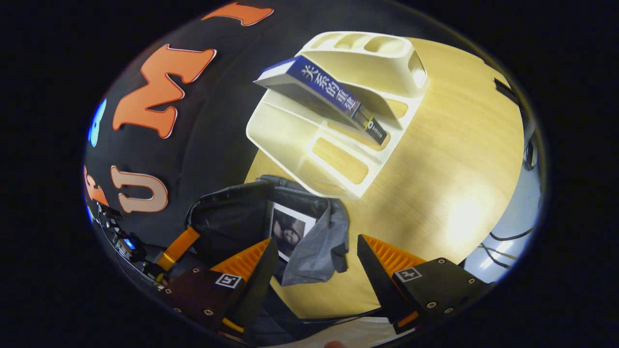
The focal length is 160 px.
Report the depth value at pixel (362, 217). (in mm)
~313 millimeters.

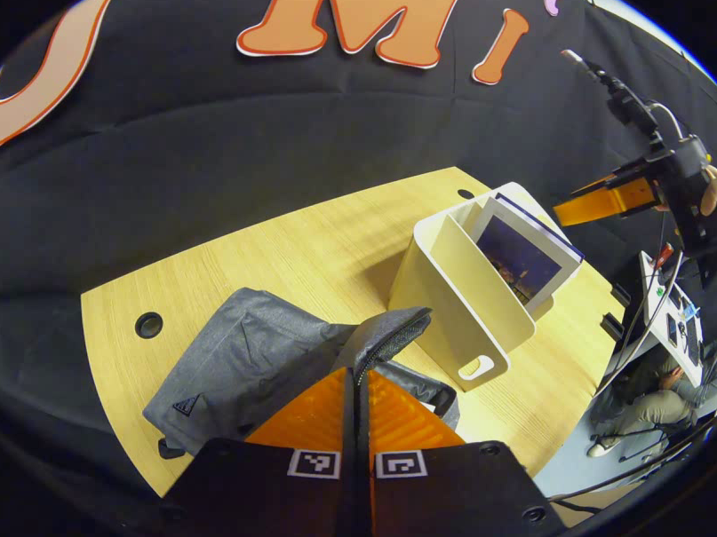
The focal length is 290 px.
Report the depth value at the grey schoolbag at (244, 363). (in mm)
~376 millimeters.

